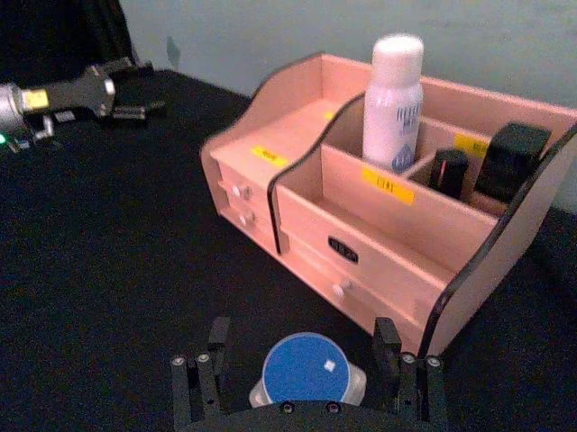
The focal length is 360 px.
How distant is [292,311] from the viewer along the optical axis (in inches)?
12.43

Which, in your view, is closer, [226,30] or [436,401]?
[436,401]

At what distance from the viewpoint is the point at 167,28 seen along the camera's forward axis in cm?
79.5

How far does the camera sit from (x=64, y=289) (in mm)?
359

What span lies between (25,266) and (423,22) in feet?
1.70

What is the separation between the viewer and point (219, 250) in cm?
38.2

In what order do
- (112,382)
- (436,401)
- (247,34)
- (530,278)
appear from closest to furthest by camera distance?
(436,401) → (112,382) → (530,278) → (247,34)

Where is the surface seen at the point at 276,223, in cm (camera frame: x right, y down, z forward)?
(-0.9, 0.7, 33.0)

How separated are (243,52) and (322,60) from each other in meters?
0.28

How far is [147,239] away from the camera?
40.6 centimetres

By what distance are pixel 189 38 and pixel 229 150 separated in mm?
511

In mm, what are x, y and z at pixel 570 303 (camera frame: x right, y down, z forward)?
(236, 73, 293)

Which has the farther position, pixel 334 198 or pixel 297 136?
pixel 297 136

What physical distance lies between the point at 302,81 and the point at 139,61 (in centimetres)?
77.3

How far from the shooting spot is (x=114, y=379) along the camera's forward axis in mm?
283

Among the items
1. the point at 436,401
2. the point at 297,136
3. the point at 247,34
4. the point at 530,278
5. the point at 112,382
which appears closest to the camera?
the point at 436,401

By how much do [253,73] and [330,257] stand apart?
0.48 m

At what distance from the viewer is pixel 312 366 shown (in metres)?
0.22

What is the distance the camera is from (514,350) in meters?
0.27

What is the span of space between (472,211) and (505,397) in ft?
0.43

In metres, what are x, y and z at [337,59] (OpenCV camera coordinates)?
(0.059, -0.180, 0.407)

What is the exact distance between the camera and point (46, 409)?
269 mm

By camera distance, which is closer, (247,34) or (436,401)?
(436,401)
